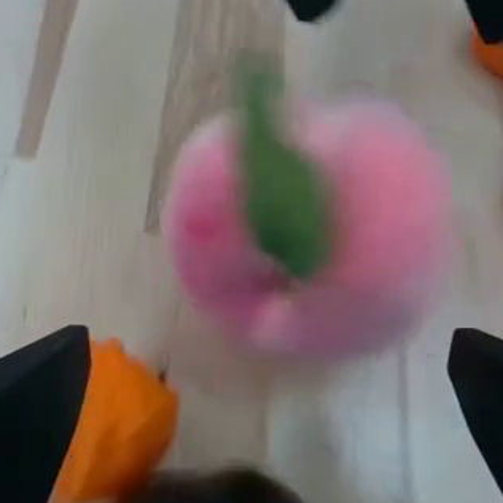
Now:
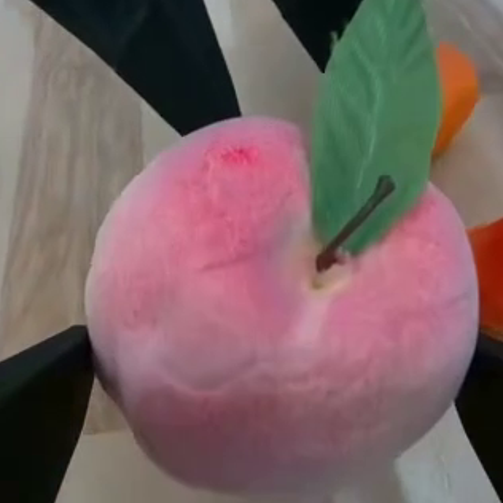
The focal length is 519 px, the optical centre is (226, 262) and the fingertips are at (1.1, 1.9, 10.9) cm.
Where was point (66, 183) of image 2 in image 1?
[217, 38]
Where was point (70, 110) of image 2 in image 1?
out of view
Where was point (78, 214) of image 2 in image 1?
[227, 67]
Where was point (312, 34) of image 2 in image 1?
out of view
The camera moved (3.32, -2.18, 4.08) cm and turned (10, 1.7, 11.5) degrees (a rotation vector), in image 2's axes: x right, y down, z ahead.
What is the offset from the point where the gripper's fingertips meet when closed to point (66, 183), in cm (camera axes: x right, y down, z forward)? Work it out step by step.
Match in image 1: (217, 38)
Lens distortion: small
Without the rotation = (217, 38) rotated by (-10, -1.7, -11.5) degrees = (169, 145)
Disparity in x = 169 - 66 = 103 px
Pixels from centre = 169 - 226 = -57 px
Depth = (focal length * move right - pixels from centre * move ahead) / disparity = (519 * 3.32 - (-57) * 4.08) / 103 = (1723.08 - (-232.56)) / 103 = 1955.64 / 103 = 19.0 cm
Right of the camera = (x - centre x) * depth / focal length = (66 - 226) * 19.0 / 519 = -5.9 cm
Down from the camera = (y - centre y) * depth / focal length = (183 - 262) * 19.0 / 519 = -2.9 cm
From the fingertips = (right, down, depth) - fingertips = (-5.9, -2.9, 19.0) - (1.1, 1.9, 10.9) = (-7.0, -4.8, 8.1) cm
Between the fingers? no
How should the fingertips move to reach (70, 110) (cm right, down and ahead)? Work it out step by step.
Match in image 1: out of view, so can't triangulate
Estimated depth ~ 20.8 cm
Right of the camera = (x - centre x) * depth / focal length = (70 - 226) * 20.8 / 519 = -6.3 cm
Down from the camera = (y - centre y) * depth / focal length = (110 - 262) * 20.8 / 519 = -6.1 cm
From the fingertips = (right, down, depth) - fingertips = (-6.3, -6.1, 20.8) - (1.1, 1.9, 10.9) = (-7.4, -8.0, 9.9) cm
Between the fingers? no
